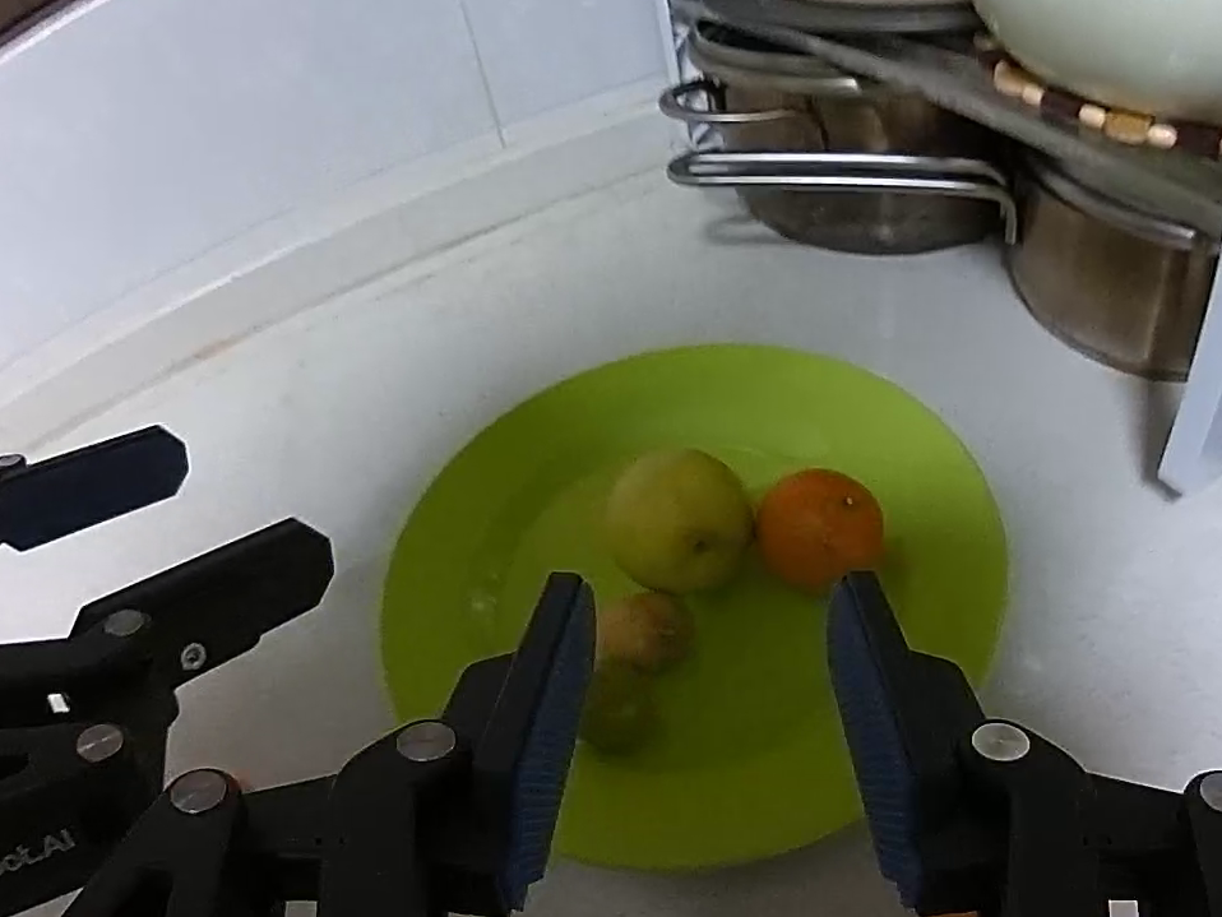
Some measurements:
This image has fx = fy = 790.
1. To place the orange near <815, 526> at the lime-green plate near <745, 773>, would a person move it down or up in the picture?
down
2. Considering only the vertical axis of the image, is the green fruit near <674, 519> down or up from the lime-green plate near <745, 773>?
up
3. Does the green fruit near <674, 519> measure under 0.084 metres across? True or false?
true
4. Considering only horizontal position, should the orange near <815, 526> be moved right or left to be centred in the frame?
left
